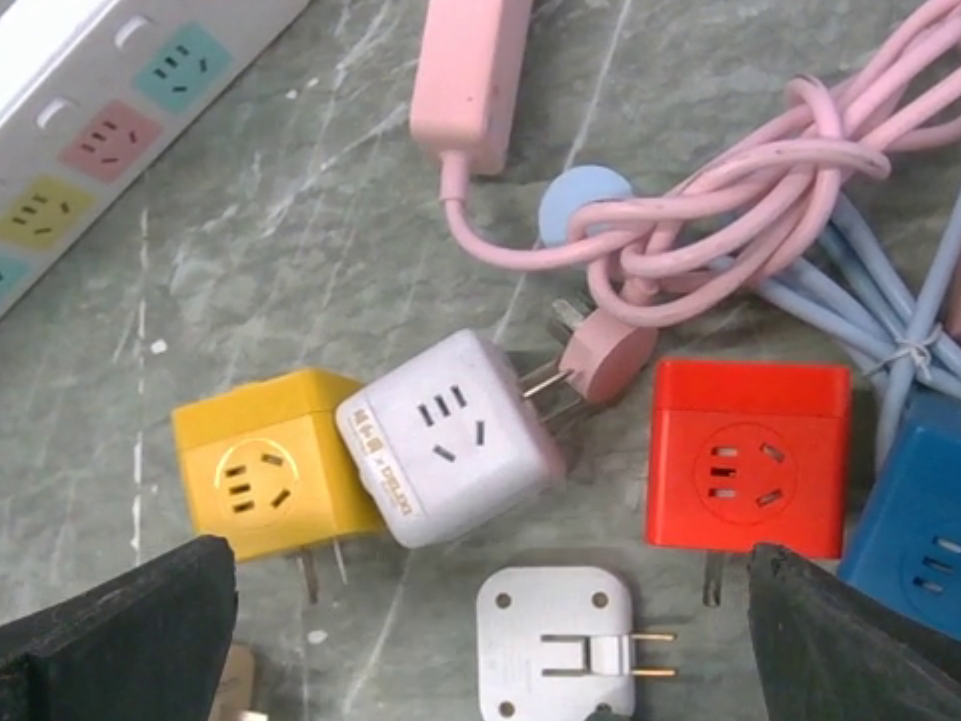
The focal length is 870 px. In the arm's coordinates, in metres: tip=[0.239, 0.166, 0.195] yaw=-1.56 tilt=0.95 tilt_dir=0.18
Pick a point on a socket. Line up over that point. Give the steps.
Socket: pixel (119, 47)
Spot straight below the gripper: (624, 525)
Error right in the picture ~ -0.173 m
Error up in the picture ~ 0.175 m
Picture right, in the arm's axes = (cos(yaw), sin(yaw)) = (cos(-1.56), sin(-1.56)) = (0.011, -1.000)
Picture up, in the arm's axes = (-sin(yaw), cos(yaw)) = (1.000, 0.011)
Move = error right * picture right + error up * picture up = -0.173 * (0.011, -1.000) + 0.175 * (1.000, 0.011) = (0.173, 0.175) m
Target = tip + move = (0.239, 0.166) + (0.173, 0.175) = (0.412, 0.341) m
Distance to move = sqrt(0.173**2 + 0.175**2) = 0.246 m
Already lined up (within 0.02 m)? 0.246 >= 0.02, so no
